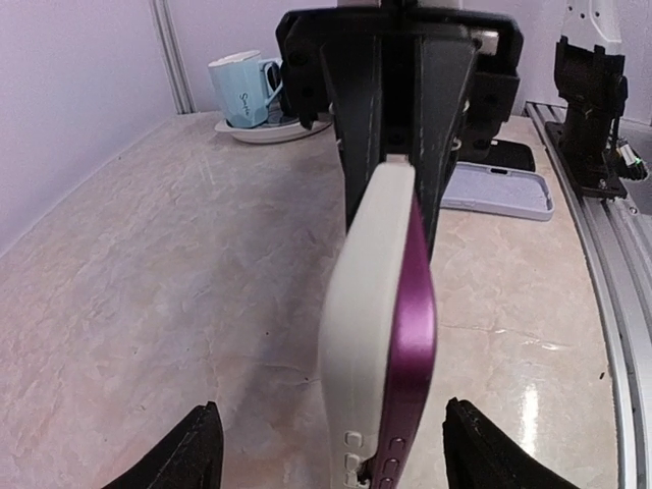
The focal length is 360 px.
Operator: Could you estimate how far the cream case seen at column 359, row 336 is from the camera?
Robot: 5.8 cm
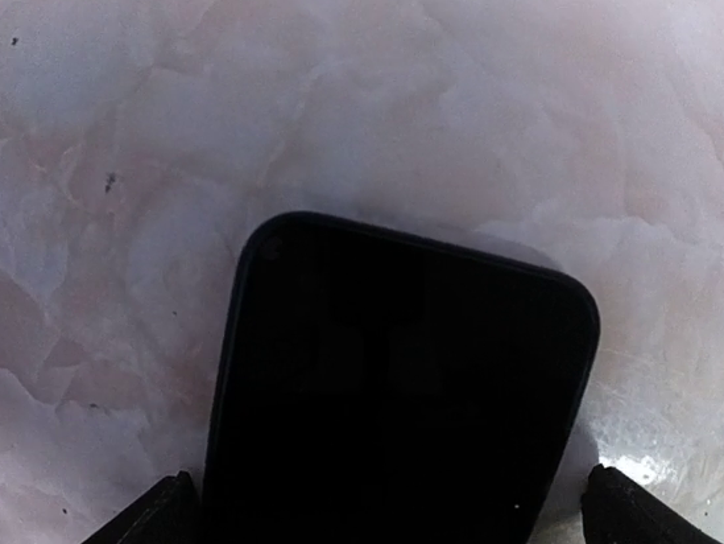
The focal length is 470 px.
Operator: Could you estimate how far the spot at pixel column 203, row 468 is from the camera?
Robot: 9.6 cm
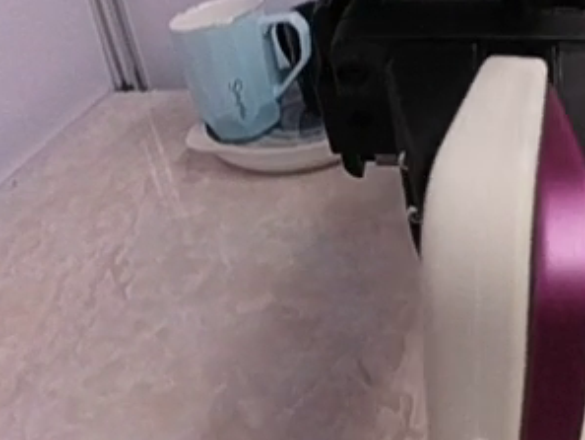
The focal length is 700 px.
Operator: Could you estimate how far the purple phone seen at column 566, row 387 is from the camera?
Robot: 7.4 cm
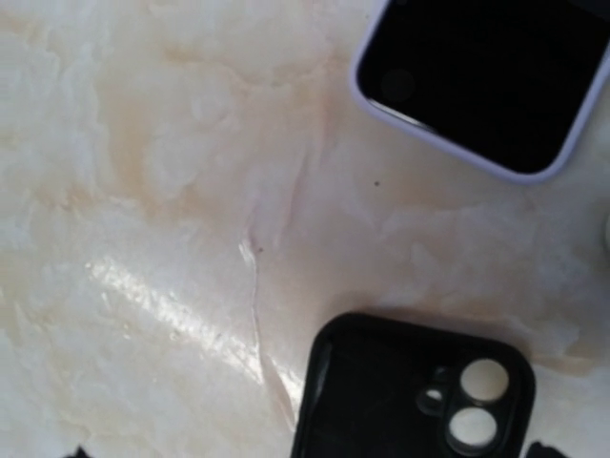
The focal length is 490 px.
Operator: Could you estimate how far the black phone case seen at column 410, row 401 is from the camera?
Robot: 16.1 cm
